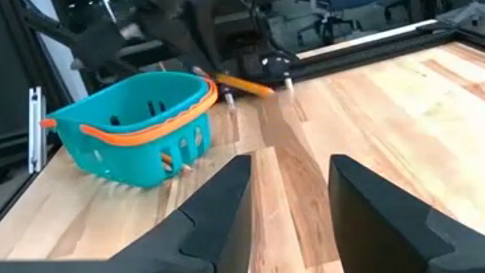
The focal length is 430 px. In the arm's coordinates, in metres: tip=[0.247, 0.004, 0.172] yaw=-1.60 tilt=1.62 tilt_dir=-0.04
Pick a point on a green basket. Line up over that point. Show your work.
Green basket: at (134, 130)
Going straight down, the gripper lands: below the image
Offset right in the image ~ -0.164 m
Offset up in the image ~ 0.334 m
Image right, in the arm's axes = (cos(yaw), sin(yaw)) = (cos(-1.60), sin(-1.60)) = (-0.029, -1.000)
Image up, in the arm's axes = (-sin(yaw), cos(yaw)) = (1.000, -0.029)
Move = offset right * image right + offset up * image up = -0.164 * (-0.029, -1.000) + 0.334 * (1.000, -0.029) = (0.339, 0.154) m
New position = tip + move = (0.247, 0.004) + (0.339, 0.154) = (0.586, 0.158) m
Length of the move = sqrt(0.339**2 + 0.154**2) = 0.372 m
Lined up already (within 0.02 m)? 0.372 >= 0.02, so no
